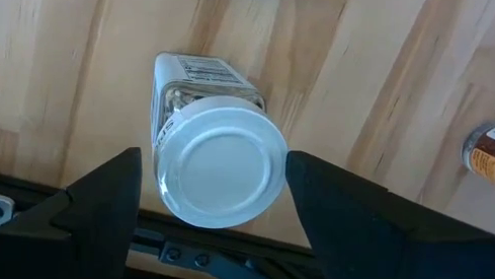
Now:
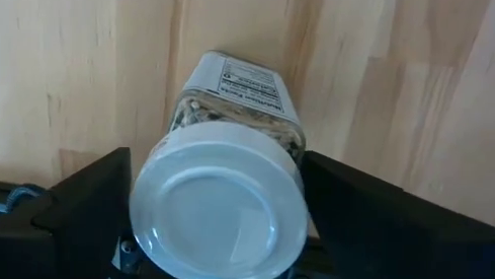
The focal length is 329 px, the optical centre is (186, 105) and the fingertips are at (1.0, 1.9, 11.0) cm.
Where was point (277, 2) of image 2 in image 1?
[185, 18]
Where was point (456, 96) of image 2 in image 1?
[302, 116]
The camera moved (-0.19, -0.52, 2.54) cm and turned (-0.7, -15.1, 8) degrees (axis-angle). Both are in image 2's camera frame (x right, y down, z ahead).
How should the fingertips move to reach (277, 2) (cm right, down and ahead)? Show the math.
Same point in image 1: (185, 18)
Lens distortion: small
Without the rotation = (185, 18) rotated by (0.7, 15.1, -8) degrees = (260, 6)
Disparity in x = 260 - 277 = -17 px
Pixels from centre = 260 - 186 = 74 px
Depth = (focal length * move right - pixels from centre * move ahead) / disparity = (329 * (-0.19) - 74 * 2.54) / (-17) = (-62.51 - 187.96) / (-17) = -250.47 / (-17) = 14.7 cm
Right of the camera = (x - centre x) * depth / focal length = (277 - 186) * 14.7 / 329 = 4.1 cm
Down from the camera = (y - centre y) * depth / focal length = (2 - 105) * 14.7 / 329 = -4.6 cm
Offset = (right, down, depth) - fingertips = (4.1, -4.6, 14.7) - (1.0, 1.9, 11.0) = (3.1, -6.5, 3.7) cm
Would closing now pinch that exact spot? no
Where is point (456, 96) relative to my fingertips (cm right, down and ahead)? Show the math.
Same point in image 1: (302, 116)
Lens distortion: small
Without the rotation = (302, 116) rotated by (0.7, 15.1, -8) degrees = (412, 88)
Disparity in x = 412 - 456 = -44 px
Pixels from centre = 412 - 186 = 226 px
Depth = (focal length * move right - pixels from centre * move ahead) / disparity = (329 * (-0.19) - 226 * 2.54) / (-44) = (-62.51 - 574.04) / (-44) = -636.55 / (-44) = 14.5 cm
Right of the camera: about 12.1 cm
Down from the camera: about -0.4 cm
Offset = (right, down, depth) - fingertips = (12.1, -0.4, 14.5) - (1.0, 1.9, 11.0) = (11.1, -2.3, 3.5) cm
Would closing now pinch that exact spot? no
